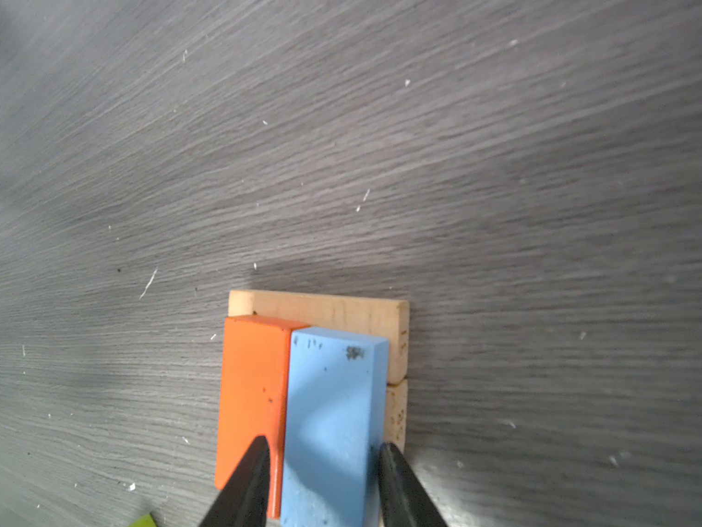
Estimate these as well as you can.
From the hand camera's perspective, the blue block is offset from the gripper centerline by 1.0 cm down.
